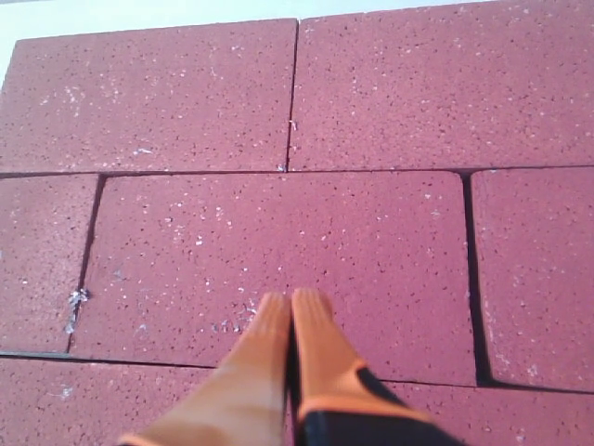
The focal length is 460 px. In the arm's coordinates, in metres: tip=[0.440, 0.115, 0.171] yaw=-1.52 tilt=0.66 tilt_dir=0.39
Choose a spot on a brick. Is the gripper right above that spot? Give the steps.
Brick: pixel (533, 214)
Where the gripper would land: (353, 325)
Error right in the picture ≈ 0.099 m
Error up in the picture ≈ 0.061 m
Picture right, in the arm's axes = (cos(yaw), sin(yaw)) = (cos(-1.52), sin(-1.52)) = (0.051, -0.999)
Picture up, in the arm's axes = (-sin(yaw), cos(yaw)) = (0.999, 0.051)
Move = error right × picture right + error up × picture up = 0.099 × (0.051, -0.999) + 0.061 × (0.999, 0.051) = (0.066, -0.096) m
Goal = tip + move = (0.440, 0.115) + (0.066, -0.096) = (0.506, 0.019) m
Length of the move = √(0.066² + (-0.096)²) = 0.116 m
Lined up (within 0.02 m)? 0.116 ≥ 0.02, so no
